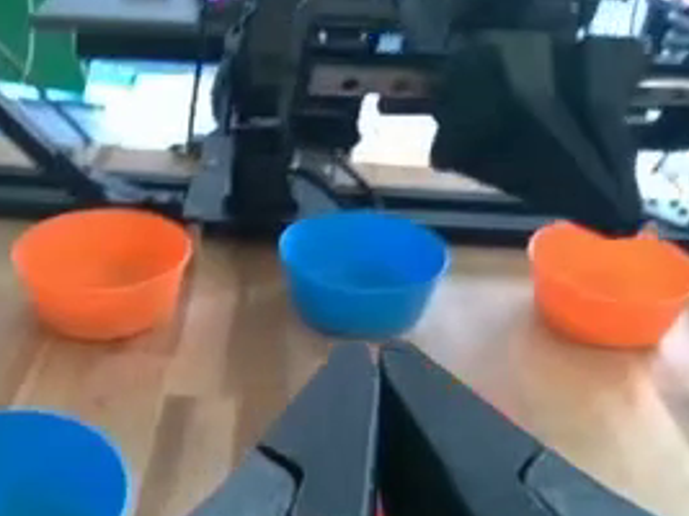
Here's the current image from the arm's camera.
* **viewer distance to the point at (202, 388):** 20.5 inches.
* **depth of the point at (416, 432):** 3.2 inches.
* **the point at (687, 68) depth value:** 13.4 inches.
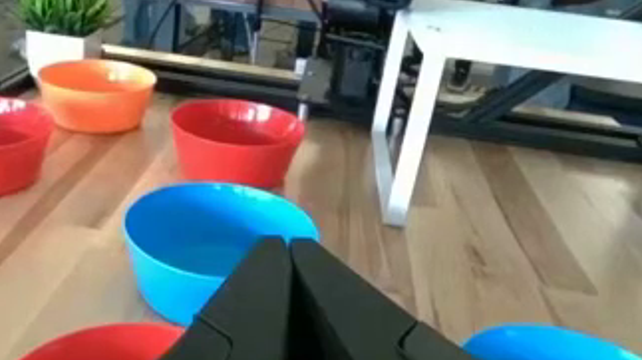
* **viewer distance to the point at (487, 124):** 31.1 inches.
* **depth of the point at (154, 223):** 16.7 inches.
* **the point at (163, 247) depth value:** 17.0 inches.
